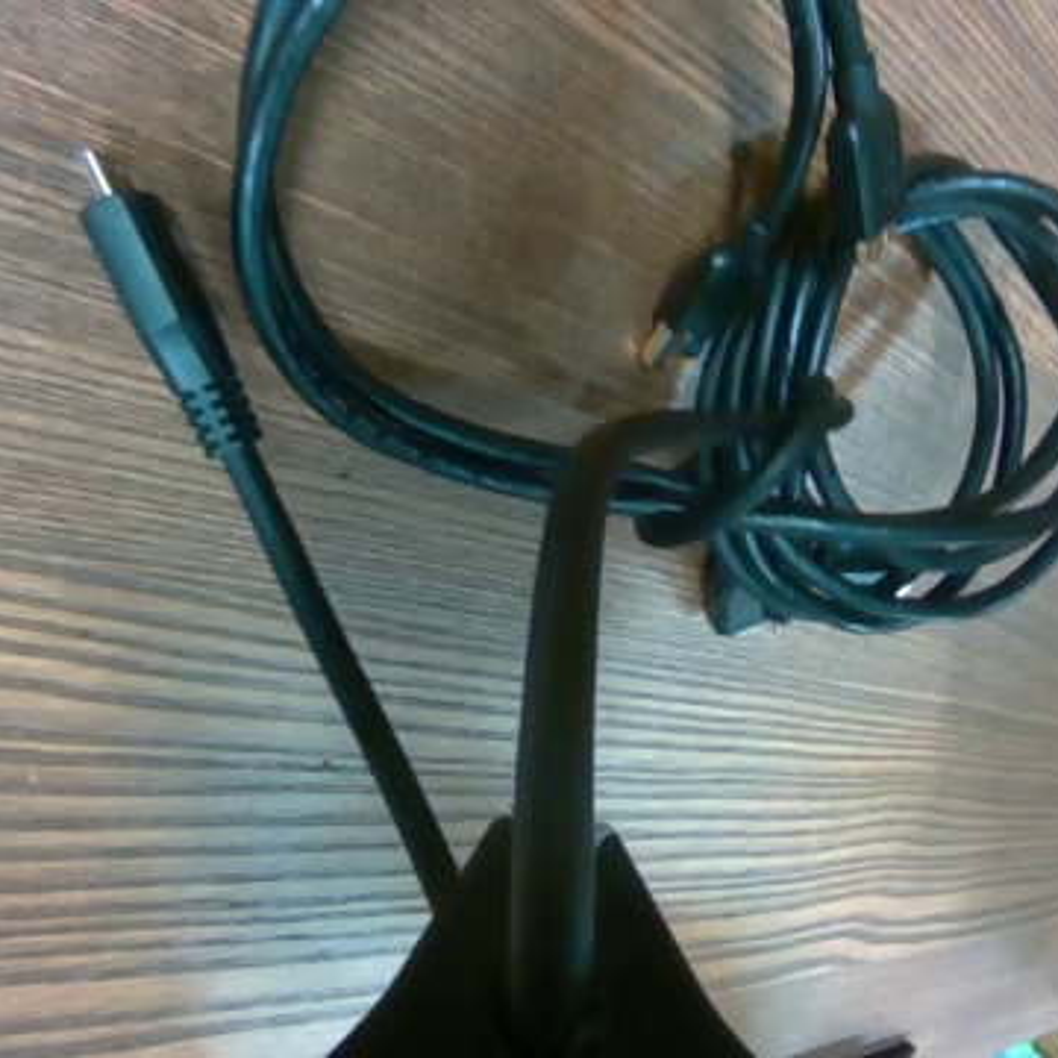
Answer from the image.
the plug at (130, 230) width estimate (inches) = 0.5
the plug at (130, 230) span (inches) = 1.9
